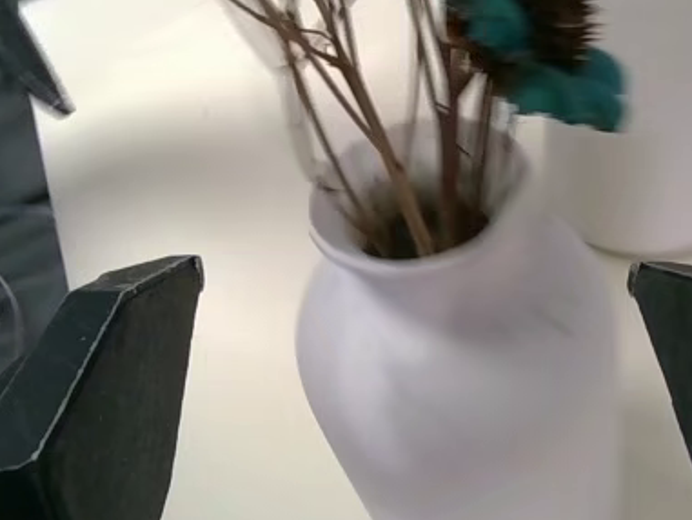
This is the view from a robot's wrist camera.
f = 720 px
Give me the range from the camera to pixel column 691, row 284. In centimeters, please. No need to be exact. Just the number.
9
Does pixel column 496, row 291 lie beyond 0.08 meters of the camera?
Yes.
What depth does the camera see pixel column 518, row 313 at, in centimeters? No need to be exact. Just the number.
16
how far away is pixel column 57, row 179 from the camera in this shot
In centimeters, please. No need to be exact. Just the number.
45
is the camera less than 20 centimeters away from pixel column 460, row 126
Yes.
